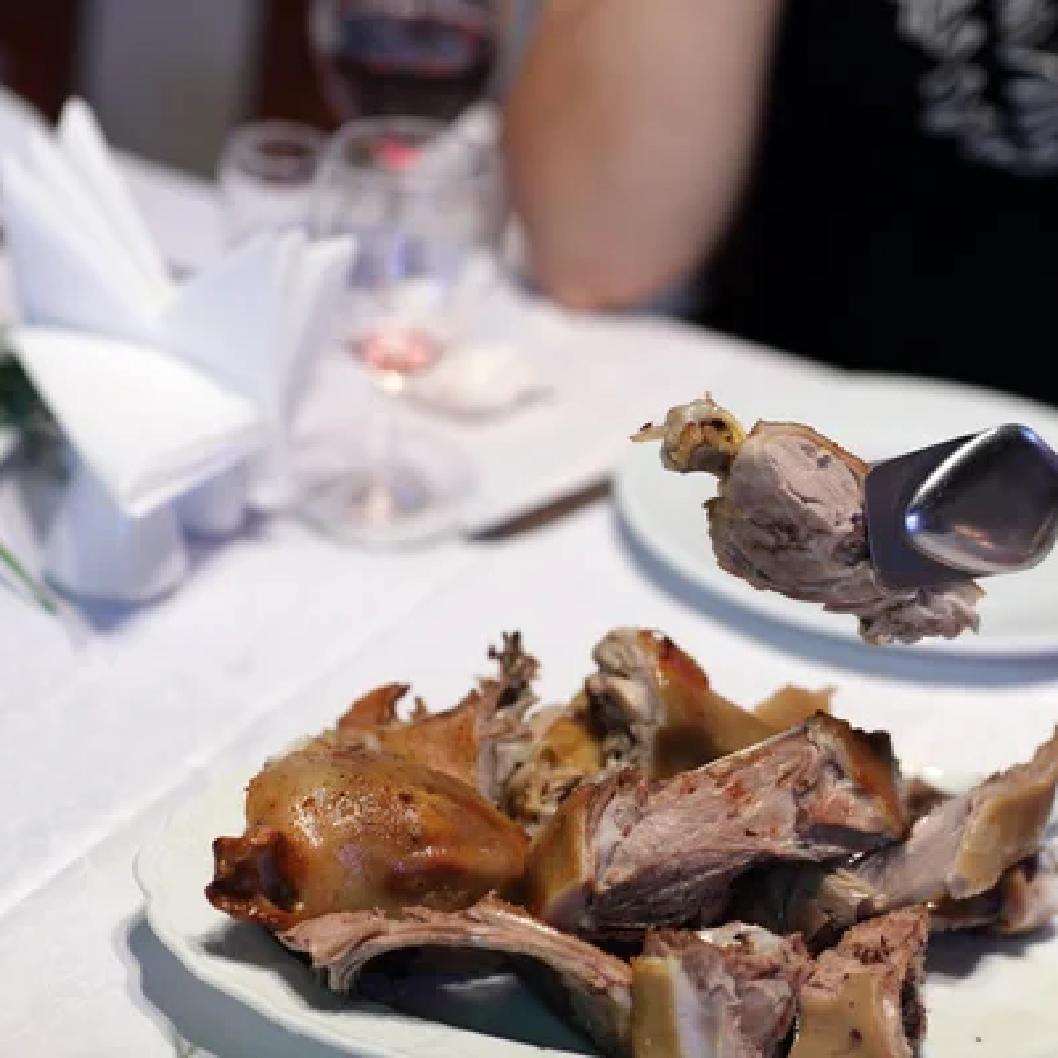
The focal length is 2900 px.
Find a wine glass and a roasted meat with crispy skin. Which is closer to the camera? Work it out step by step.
Wine glass: pixel (406, 308), depth ≈ 125.7 cm
Roasted meat with crispy skin: pixel (712, 829), depth ≈ 93.7 cm
Compare the depths: 93.7 < 125.7
Answer: roasted meat with crispy skin
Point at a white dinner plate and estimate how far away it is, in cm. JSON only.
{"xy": [913, 416], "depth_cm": 136.4}
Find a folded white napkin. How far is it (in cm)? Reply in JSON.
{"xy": [152, 361], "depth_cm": 121.5}
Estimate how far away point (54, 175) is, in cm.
124.3
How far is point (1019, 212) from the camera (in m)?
1.671
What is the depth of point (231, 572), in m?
1.219
